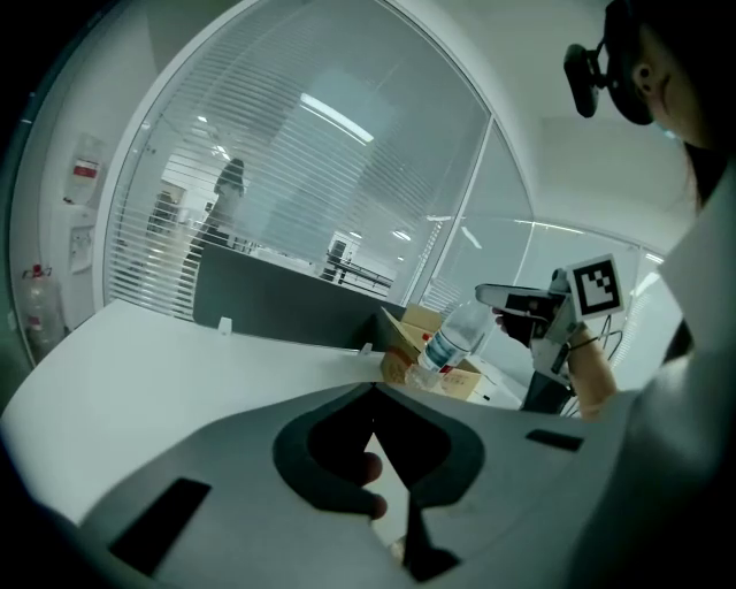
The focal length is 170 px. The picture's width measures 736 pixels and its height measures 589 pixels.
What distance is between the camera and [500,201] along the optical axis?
0.970 m

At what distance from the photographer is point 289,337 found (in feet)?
1.821

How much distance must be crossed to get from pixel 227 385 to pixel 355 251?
0.574 metres

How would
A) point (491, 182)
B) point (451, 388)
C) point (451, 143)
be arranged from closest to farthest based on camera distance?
point (451, 388), point (451, 143), point (491, 182)

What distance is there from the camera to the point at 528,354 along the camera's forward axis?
1230mm

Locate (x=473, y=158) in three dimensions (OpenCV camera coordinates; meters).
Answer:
(0.571, -0.772, 0.734)

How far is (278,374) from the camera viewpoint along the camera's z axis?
410mm

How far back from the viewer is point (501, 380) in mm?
1126

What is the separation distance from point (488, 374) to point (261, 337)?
1.515m

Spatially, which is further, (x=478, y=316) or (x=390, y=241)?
(x=390, y=241)

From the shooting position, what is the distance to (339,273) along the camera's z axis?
0.647m

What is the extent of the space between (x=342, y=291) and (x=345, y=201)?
317 millimetres

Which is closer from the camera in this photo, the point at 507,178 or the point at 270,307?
the point at 270,307

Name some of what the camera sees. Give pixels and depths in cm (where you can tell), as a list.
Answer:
- tilted bottle (454, 337): 23.9 cm
- box (415, 337)

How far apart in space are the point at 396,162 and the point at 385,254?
0.375 m

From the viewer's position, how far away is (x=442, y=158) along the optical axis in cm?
64.9

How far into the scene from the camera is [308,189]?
490 millimetres

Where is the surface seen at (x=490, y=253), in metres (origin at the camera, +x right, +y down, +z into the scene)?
(0.857, -0.304, 1.084)
